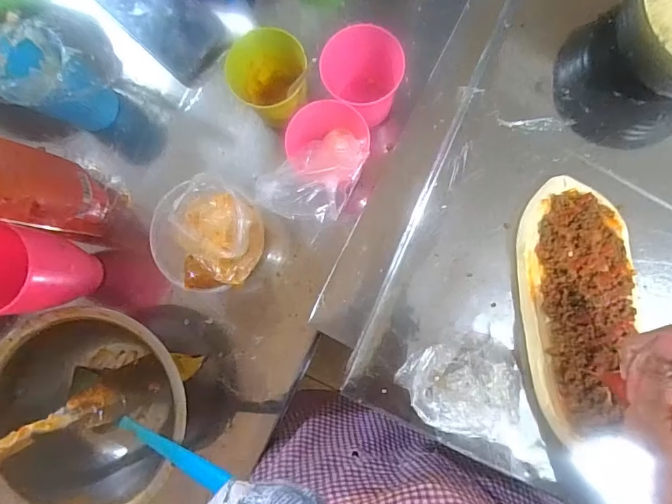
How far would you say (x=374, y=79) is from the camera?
0.484 metres

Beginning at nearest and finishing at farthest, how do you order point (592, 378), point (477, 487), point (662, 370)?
point (662, 370), point (592, 378), point (477, 487)

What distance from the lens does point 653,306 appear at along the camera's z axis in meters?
0.380

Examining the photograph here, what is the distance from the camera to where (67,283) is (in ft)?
1.395

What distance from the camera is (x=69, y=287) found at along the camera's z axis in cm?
43.0

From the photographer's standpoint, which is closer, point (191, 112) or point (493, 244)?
point (493, 244)

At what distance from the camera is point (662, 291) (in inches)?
14.95

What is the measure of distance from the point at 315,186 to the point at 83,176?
0.865 ft

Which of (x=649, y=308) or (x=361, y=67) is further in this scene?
(x=361, y=67)

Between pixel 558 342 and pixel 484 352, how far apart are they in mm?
59

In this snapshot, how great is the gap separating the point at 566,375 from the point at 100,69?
20.46 inches

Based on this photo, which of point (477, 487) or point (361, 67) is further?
point (361, 67)

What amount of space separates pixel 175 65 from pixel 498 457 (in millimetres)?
520

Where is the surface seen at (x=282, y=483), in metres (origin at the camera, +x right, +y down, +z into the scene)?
(-0.030, 0.130, 0.248)

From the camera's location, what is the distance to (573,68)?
0.435m

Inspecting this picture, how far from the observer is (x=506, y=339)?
38.2cm

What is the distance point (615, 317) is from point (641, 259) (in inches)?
2.43

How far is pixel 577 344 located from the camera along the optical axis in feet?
1.164

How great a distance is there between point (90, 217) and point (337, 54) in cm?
31.5

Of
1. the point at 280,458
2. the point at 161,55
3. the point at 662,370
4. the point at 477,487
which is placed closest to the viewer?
the point at 662,370

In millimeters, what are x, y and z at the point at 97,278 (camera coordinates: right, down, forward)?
(-261, 29, 486)

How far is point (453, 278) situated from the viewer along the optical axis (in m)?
0.391

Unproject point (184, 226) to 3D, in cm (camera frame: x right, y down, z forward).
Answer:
(-14.5, -2.4, 42.4)
